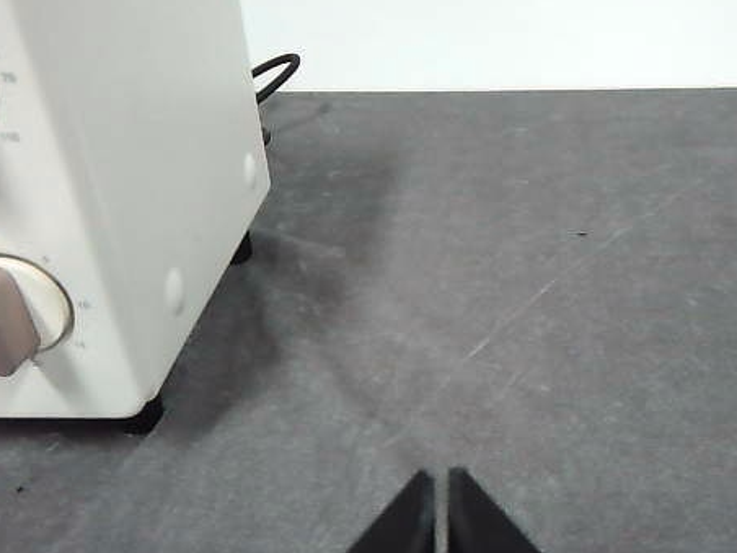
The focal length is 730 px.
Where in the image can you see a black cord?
[276,79]

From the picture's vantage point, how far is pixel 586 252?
41.7 centimetres

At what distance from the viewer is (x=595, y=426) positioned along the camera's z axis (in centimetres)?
29.4

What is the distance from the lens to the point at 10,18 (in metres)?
0.209

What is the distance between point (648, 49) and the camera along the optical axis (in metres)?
0.640

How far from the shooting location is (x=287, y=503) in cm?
27.2

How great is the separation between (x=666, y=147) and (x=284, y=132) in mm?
299

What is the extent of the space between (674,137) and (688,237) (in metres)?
0.166

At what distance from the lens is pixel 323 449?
0.295m

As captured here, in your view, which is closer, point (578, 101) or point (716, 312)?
point (716, 312)

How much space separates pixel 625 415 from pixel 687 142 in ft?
1.070

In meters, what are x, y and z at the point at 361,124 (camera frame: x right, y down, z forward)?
(-0.005, -0.126, 0.622)

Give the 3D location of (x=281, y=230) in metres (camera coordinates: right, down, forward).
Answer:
(-0.054, -0.028, 0.464)

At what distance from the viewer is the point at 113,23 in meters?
0.257

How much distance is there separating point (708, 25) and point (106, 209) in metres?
0.563

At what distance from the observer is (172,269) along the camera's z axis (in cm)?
30.1

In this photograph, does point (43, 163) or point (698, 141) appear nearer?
point (43, 163)

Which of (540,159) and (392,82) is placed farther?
(392,82)
